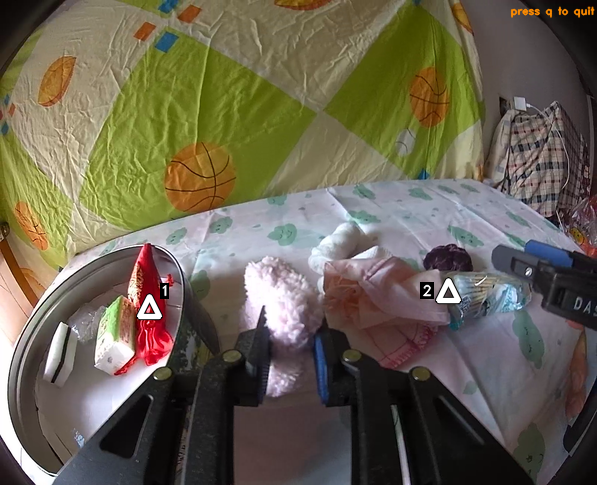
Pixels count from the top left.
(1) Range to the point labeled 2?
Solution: Roughly 15.3 centimeters.
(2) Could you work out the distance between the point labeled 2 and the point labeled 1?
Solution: Roughly 25.2 centimeters.
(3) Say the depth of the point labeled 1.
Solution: Roughly 16.7 centimeters.
